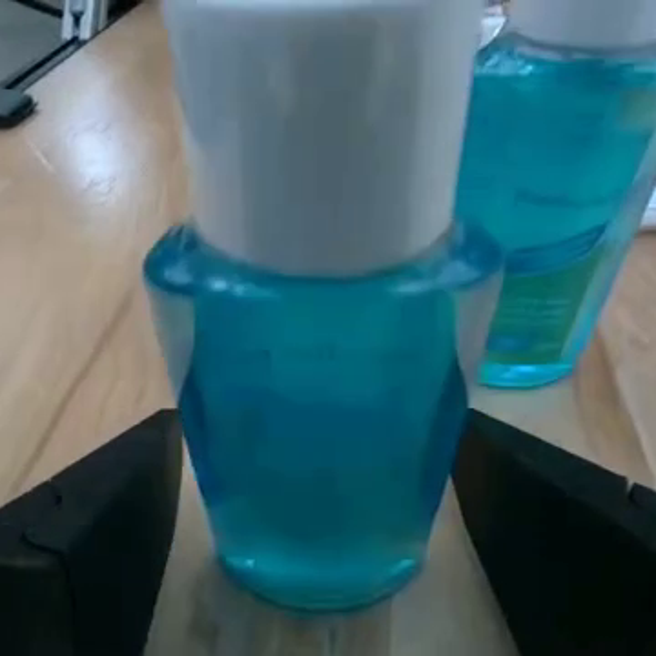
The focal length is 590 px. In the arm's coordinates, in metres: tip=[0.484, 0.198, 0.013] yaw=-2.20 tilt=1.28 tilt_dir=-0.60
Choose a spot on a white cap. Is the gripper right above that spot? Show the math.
White cap: at (321, 146)
Going straight down, the gripper lands at: (315, 465)
Offset right in the picture ≈ 0.001 m
Offset up in the picture ≈ -0.025 m, after correcting for the viewing angle (in raw pixels, the point is above the landing spot)
Picture right, in the arm's axes = (cos(yaw), sin(yaw)) = (cos(-2.20), sin(-2.20)) = (-0.589, -0.808)
Picture up, in the arm's axes = (-sin(yaw), cos(yaw)) = (0.808, -0.589)
Move = offset right × picture right + offset up × picture up = 0.001 × (-0.589, -0.808) + (-0.025) × (0.808, -0.589) = (-0.021, 0.014) m
New position = tip + move = (0.484, 0.198) + (-0.021, 0.014) = (0.463, 0.212) m
Length of the move = √((-0.021)² + 0.014²) = 0.025 m
Lined up (within 0.02 m)? 0.025 ≥ 0.02, so no
